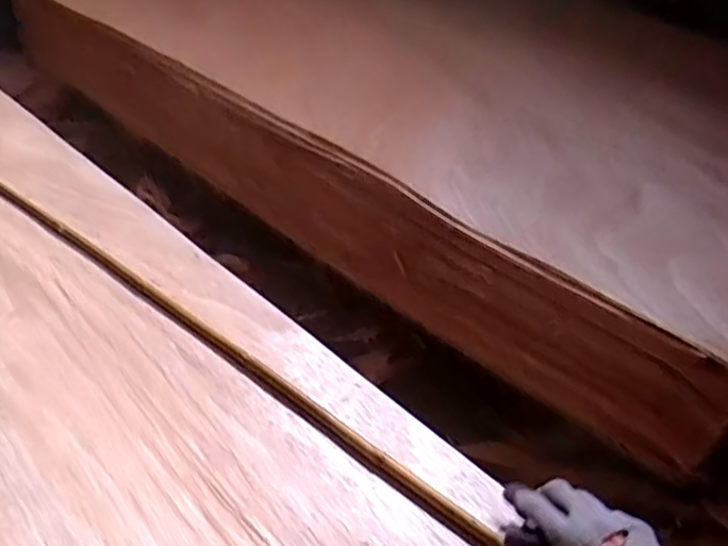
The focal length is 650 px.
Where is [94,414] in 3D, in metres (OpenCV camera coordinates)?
(-0.281, 0.148, 0.658)

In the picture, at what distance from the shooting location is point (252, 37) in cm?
197.3

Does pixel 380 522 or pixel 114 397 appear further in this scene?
pixel 114 397

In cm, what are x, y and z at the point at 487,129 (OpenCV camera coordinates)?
(30.7, -34.9, 168.8)

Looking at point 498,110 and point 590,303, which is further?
point 498,110

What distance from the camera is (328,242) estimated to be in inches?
66.29

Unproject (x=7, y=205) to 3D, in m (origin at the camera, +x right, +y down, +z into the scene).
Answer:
(-0.497, -0.091, 0.911)

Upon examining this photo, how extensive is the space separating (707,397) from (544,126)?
817mm

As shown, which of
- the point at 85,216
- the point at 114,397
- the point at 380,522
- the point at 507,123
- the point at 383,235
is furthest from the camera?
the point at 507,123

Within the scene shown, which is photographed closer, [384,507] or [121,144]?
[384,507]

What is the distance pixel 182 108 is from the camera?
6.258 feet

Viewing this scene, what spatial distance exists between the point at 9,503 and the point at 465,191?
3.618 ft

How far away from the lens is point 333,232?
64.89 inches

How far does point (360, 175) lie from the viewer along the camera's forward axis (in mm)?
1469

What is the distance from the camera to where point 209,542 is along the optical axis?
55.3 cm

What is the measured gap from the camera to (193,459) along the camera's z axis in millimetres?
620

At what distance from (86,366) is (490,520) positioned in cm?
45.9

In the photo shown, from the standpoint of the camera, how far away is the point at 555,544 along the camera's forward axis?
482mm

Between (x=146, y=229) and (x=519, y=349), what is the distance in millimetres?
778

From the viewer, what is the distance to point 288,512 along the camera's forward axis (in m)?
0.58

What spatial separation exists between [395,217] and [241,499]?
3.049 feet

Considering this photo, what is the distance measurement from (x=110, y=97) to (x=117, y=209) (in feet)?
4.70

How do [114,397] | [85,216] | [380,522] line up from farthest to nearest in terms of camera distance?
[85,216], [114,397], [380,522]
